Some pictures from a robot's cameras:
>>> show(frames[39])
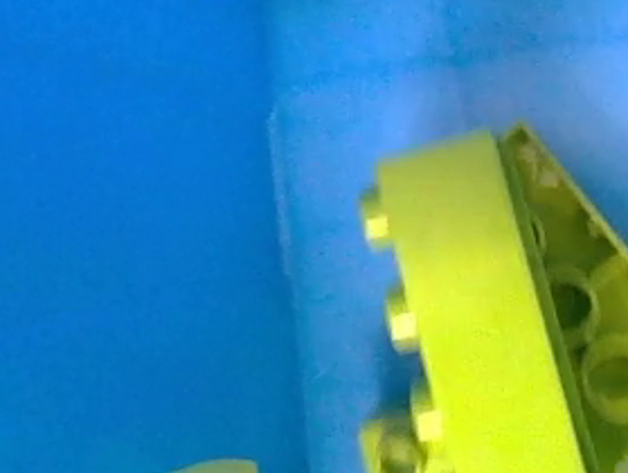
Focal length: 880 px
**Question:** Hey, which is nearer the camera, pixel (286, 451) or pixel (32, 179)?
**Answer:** pixel (32, 179)

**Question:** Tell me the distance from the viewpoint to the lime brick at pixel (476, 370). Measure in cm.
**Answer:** 13.1

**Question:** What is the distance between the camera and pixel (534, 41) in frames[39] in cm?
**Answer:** 17.9

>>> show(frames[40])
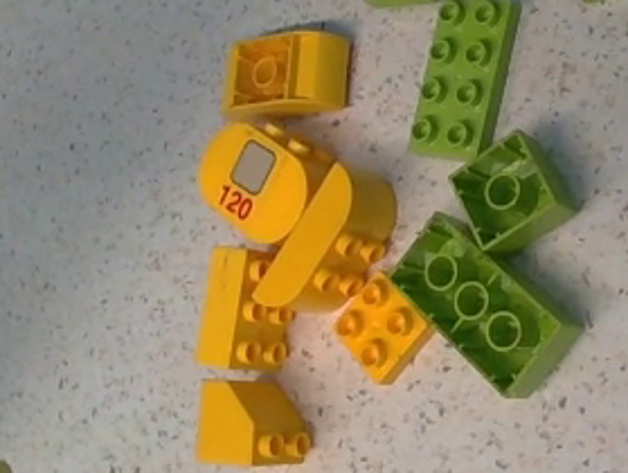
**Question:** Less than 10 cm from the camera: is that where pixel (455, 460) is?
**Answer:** No

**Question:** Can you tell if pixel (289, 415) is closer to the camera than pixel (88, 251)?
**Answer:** Yes

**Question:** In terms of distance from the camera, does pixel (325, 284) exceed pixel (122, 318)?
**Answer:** No

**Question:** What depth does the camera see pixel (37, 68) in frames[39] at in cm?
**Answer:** 12.0

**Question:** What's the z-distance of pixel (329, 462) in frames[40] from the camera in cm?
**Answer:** 35.2

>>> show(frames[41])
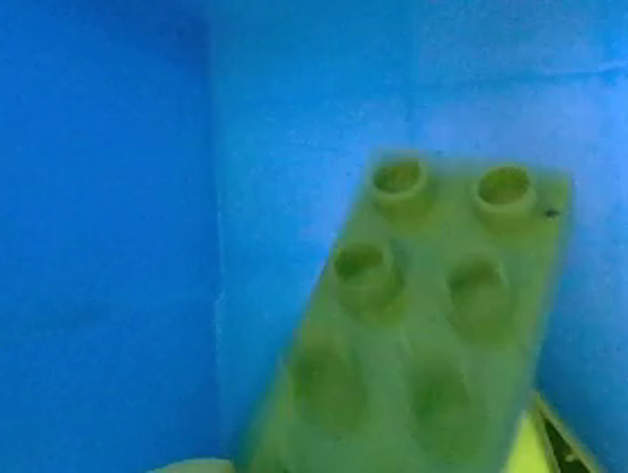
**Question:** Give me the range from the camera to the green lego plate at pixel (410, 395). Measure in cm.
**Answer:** 11.0

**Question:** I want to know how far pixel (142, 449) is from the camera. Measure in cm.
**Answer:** 14.7

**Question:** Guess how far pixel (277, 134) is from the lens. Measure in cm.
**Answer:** 18.6

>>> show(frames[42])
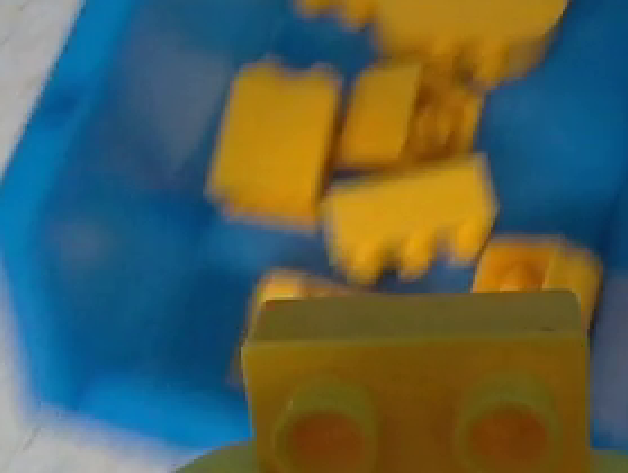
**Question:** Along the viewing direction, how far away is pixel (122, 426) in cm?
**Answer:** 23.2

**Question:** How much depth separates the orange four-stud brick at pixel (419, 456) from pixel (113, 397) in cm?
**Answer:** 14.8

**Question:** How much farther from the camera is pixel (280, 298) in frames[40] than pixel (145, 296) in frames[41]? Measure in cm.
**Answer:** 19.0

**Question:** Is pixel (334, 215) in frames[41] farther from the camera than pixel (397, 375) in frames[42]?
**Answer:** Yes

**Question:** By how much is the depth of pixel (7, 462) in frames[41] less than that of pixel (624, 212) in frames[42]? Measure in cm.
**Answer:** 14.3

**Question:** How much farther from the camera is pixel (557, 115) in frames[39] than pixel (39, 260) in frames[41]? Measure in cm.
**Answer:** 5.9

